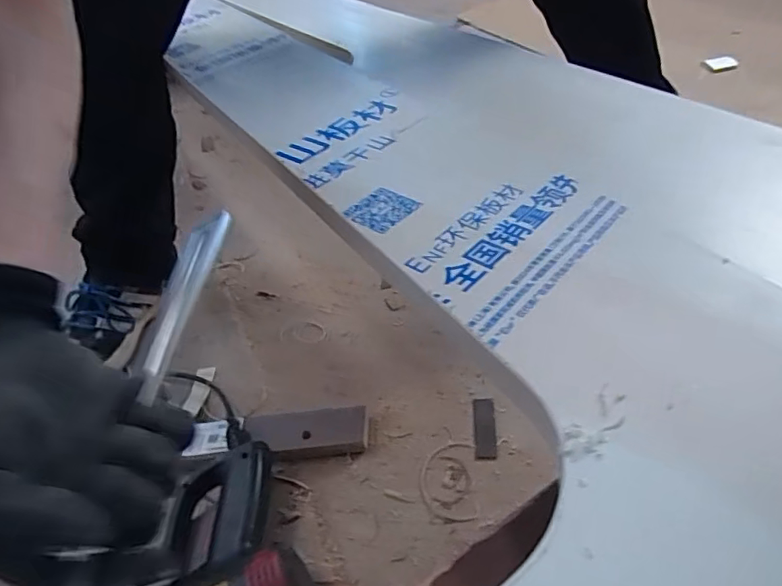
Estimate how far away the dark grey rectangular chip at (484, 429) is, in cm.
58.0
